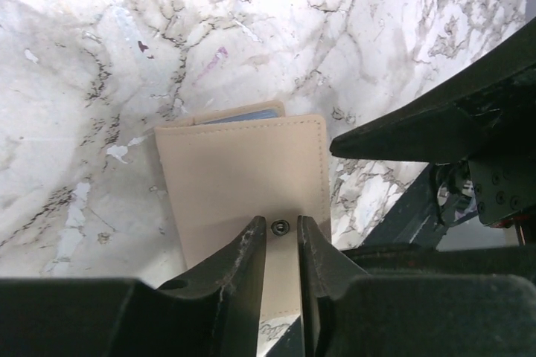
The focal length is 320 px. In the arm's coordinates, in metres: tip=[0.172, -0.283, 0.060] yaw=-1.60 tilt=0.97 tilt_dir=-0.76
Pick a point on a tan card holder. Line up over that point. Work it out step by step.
Tan card holder: pixel (244, 167)
Where the gripper would land: (277, 221)
Offset right in the image ≈ -0.012 m
Offset up in the image ≈ 0.026 m
Image right, in the arm's axes = (cos(yaw), sin(yaw)) = (cos(-1.60), sin(-1.60)) = (-0.029, -1.000)
Image up, in the arm's axes = (-sin(yaw), cos(yaw)) = (1.000, -0.029)
Move = offset right × image right + offset up × image up = -0.012 × (-0.029, -1.000) + 0.026 × (1.000, -0.029) = (0.026, 0.011) m
Target = tip + move = (0.172, -0.283) + (0.026, 0.011) = (0.198, -0.272) m
Distance to move = √(0.026² + 0.011²) = 0.028 m
Lined up already (within 0.02 m)? 0.028 ≥ 0.02, so no
